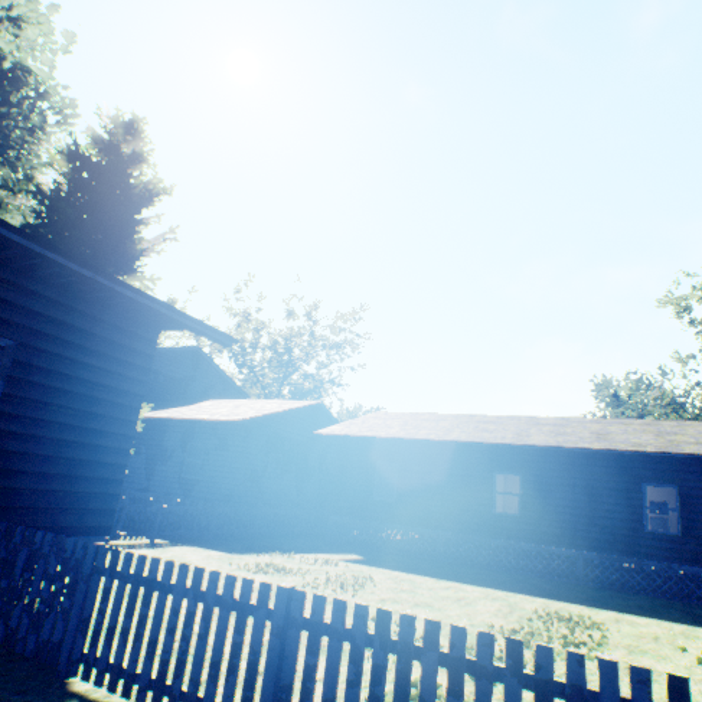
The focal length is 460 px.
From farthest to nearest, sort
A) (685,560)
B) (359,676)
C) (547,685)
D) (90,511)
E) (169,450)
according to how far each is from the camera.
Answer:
(169,450) → (685,560) → (90,511) → (359,676) → (547,685)

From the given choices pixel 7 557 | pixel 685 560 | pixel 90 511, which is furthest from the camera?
pixel 685 560

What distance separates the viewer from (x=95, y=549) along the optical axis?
5078 mm

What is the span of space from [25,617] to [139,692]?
1938mm

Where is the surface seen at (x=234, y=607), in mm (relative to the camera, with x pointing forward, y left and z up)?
(4131, 1038, -2312)

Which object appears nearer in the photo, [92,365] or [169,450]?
[92,365]

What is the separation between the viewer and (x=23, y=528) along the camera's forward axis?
573cm

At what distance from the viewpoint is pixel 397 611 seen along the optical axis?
885 cm

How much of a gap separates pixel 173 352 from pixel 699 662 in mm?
28702

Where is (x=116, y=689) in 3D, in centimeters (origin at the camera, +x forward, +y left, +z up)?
(439, 221, -321)

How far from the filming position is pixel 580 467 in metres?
16.2

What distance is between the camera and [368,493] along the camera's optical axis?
1958cm

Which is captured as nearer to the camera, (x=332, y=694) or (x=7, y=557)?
(x=332, y=694)

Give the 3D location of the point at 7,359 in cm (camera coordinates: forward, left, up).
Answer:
(626, 445, -13)

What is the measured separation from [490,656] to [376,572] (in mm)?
10967

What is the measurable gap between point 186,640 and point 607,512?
51.0ft

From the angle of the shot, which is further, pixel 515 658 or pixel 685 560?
pixel 685 560

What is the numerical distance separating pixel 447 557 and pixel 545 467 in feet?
19.1

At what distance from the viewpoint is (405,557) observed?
688 inches

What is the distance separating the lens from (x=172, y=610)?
4.38 meters

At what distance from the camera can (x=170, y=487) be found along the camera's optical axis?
21.4 metres

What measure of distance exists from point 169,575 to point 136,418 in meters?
3.95

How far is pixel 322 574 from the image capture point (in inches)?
473
